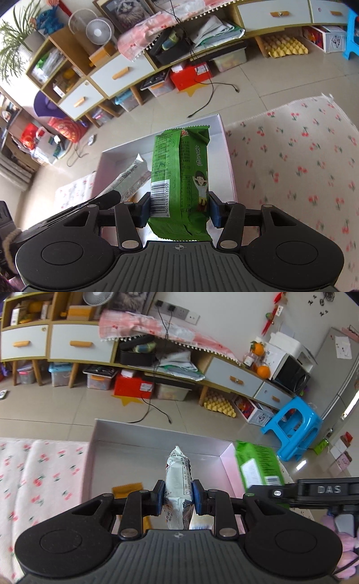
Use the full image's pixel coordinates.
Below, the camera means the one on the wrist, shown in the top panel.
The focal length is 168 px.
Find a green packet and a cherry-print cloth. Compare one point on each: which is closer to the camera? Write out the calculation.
Green packet: at (179, 170), depth ~ 11.6 cm
Cherry-print cloth: at (292, 157), depth ~ 20.1 cm
Depths: 11.6 < 20.1
Answer: green packet
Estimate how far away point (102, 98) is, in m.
0.973
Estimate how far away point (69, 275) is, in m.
0.034
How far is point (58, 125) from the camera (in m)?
1.157
